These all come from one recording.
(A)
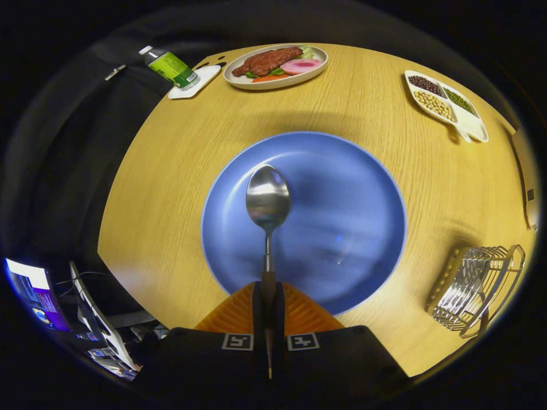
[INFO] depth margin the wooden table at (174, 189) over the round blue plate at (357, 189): 3 inches.
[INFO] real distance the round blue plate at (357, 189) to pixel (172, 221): 9 inches.
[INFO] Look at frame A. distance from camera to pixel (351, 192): 7 inches.
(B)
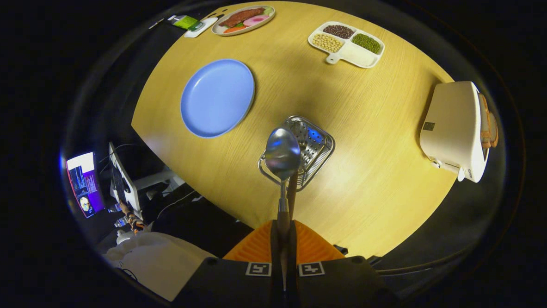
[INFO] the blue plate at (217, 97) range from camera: 12 inches.
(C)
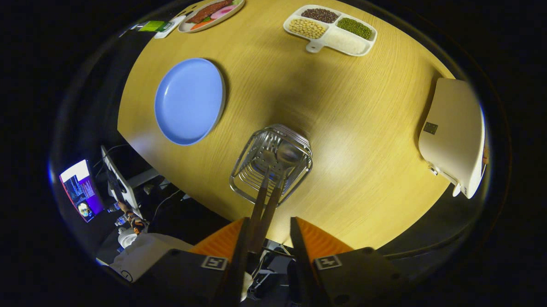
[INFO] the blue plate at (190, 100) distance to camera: 10 inches.
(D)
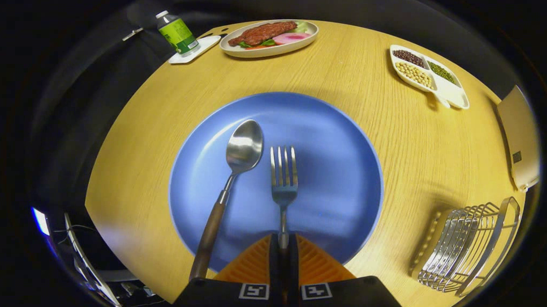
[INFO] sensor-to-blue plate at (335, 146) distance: 6 inches.
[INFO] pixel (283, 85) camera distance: 9 inches.
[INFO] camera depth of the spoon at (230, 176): 7 inches.
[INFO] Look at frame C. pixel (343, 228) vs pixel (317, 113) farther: Pixel (343, 228).
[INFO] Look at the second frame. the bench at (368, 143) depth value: 10 inches.
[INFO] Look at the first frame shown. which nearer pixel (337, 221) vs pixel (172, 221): Pixel (337, 221).
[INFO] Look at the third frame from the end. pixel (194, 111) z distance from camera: 13 inches.
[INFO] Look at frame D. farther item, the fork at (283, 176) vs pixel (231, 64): Pixel (231, 64).
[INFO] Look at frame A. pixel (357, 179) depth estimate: 7 inches.
